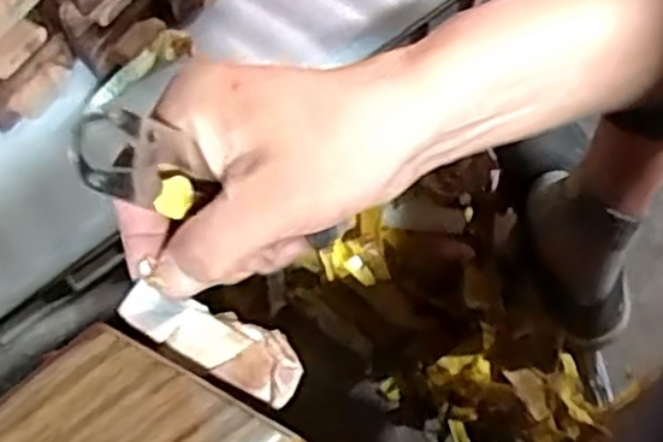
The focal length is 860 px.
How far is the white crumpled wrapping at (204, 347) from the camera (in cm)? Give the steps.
Opposite edges: (130, 290), (300, 383)
Actual size ≈ 6.8 cm
Size in the image = √((300 - 130)² + (383 - 290)²) = 194 px
Distance = focal length · actual size / size in the image = 860 · 6.8 / 194 = 30.1 cm
